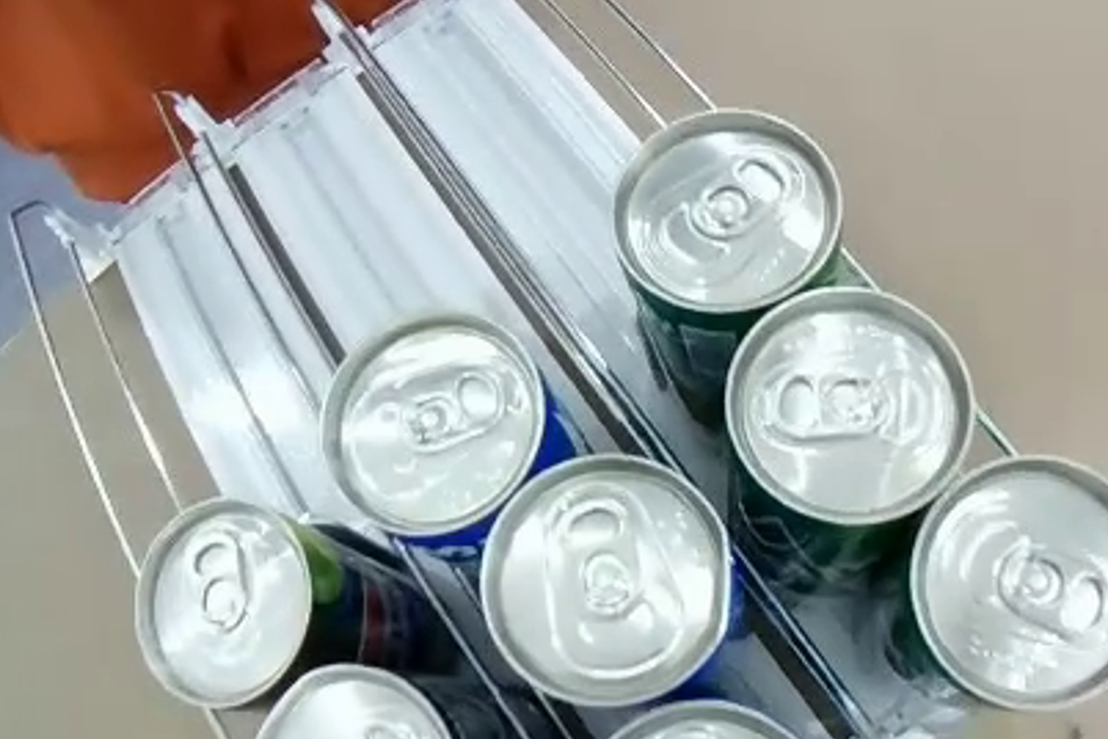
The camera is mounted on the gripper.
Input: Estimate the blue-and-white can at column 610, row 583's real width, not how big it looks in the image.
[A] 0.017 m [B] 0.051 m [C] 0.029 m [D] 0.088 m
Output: [B] 0.051 m
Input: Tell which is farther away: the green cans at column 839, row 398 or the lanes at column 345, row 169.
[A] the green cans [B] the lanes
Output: [B] the lanes
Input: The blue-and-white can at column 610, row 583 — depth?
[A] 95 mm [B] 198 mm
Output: [B] 198 mm
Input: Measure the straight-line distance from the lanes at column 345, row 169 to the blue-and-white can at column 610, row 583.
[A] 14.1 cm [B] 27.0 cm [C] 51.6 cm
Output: [B] 27.0 cm
